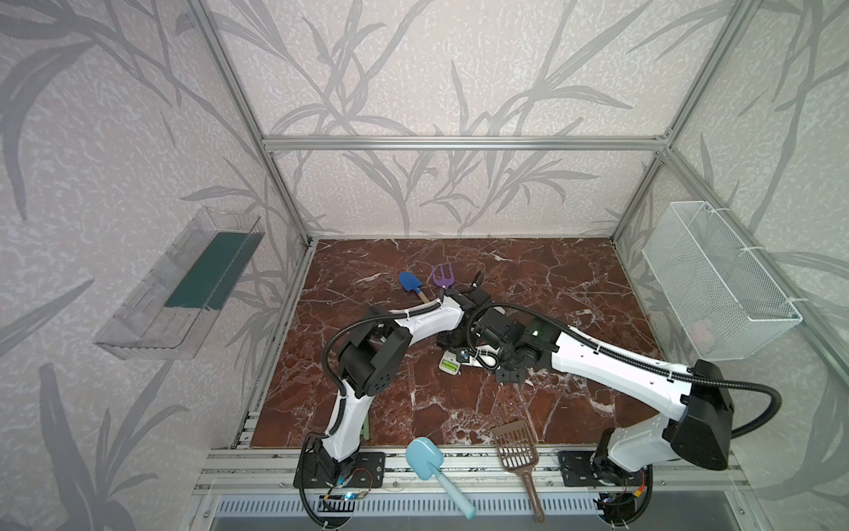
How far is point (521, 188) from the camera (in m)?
1.135
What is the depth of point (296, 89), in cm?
87.4
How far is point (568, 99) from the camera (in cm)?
90.4
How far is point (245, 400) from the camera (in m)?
0.916
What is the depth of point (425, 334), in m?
0.623
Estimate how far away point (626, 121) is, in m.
0.947
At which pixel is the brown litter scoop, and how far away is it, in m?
(516, 445), 0.793 m
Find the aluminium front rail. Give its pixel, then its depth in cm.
(224, 469), 76.9 cm
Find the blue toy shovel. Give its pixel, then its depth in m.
(410, 282), 1.111 m
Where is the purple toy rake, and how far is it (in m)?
(443, 281), 1.118 m
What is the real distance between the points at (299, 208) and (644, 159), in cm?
118.0
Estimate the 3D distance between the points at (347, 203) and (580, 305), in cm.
87.5
